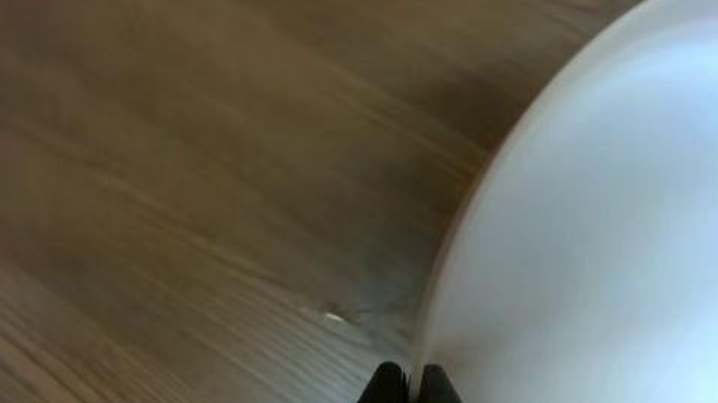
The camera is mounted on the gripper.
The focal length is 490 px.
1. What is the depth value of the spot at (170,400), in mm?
approximately 404 millimetres
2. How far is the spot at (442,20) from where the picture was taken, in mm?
approximately 329 millimetres
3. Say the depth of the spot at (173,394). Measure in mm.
approximately 403 millimetres
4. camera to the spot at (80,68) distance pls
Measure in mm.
approximately 402 millimetres
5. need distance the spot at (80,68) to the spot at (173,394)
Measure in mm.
approximately 267 millimetres
